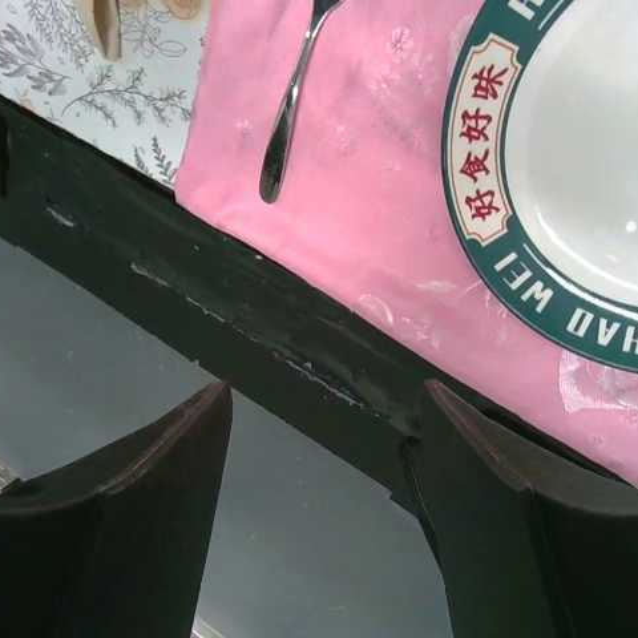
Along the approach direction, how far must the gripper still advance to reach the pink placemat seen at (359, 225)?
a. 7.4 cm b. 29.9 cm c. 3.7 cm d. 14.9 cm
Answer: d
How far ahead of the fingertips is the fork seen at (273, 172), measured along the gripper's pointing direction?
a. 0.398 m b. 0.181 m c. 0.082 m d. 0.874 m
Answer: b
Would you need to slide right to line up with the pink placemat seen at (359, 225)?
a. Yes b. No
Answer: a
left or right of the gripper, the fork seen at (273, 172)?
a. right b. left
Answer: b
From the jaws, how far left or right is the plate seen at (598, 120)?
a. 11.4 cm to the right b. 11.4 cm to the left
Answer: a
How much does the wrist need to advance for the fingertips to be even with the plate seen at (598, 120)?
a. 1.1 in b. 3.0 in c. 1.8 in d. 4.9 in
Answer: d
